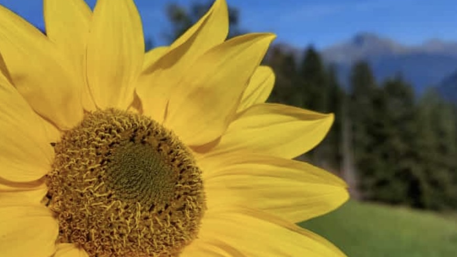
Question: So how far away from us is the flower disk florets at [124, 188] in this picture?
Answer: 33.3 centimetres

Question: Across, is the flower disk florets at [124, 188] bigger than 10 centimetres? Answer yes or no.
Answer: no

